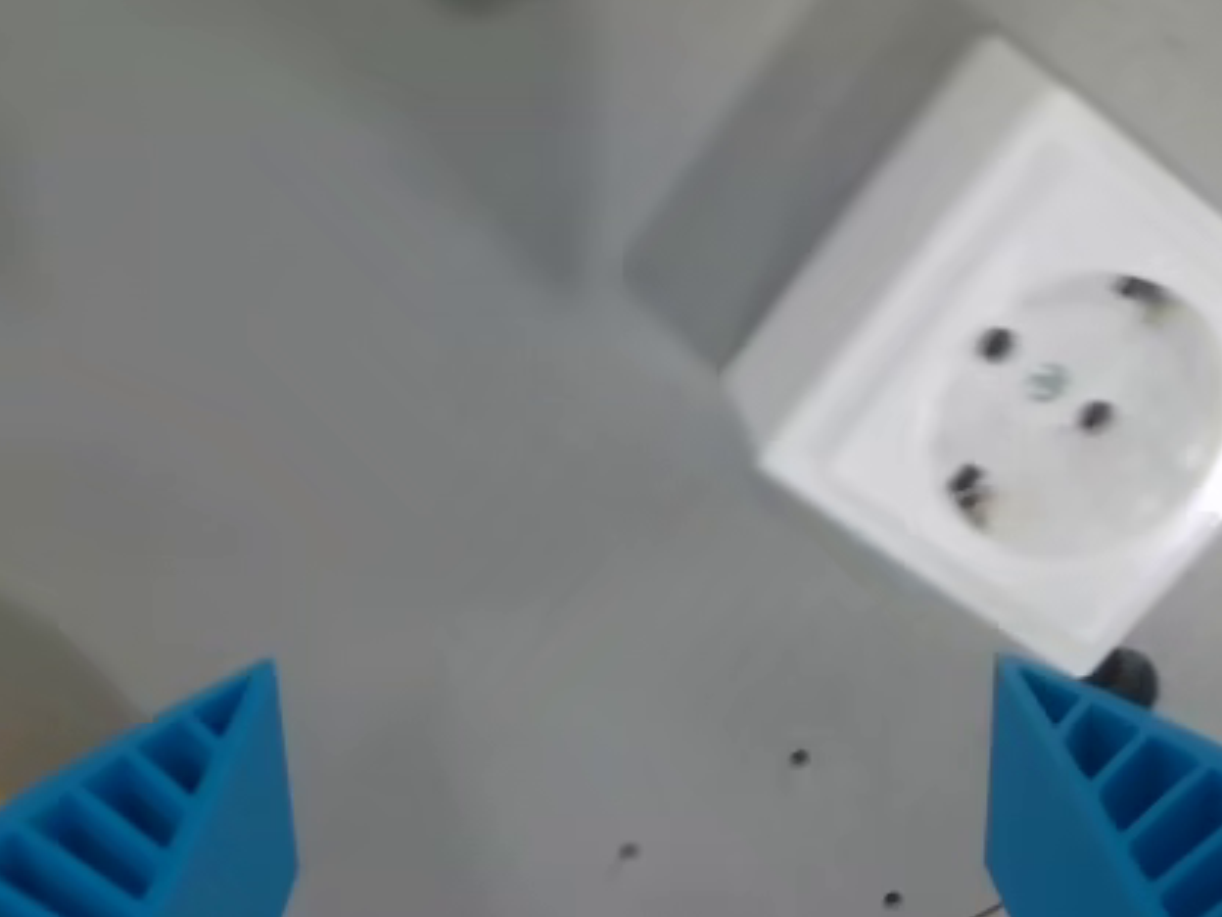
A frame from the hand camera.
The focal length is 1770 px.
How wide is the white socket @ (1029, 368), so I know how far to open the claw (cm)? 7.4 cm.
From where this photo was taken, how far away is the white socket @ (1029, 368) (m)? 0.256 m.
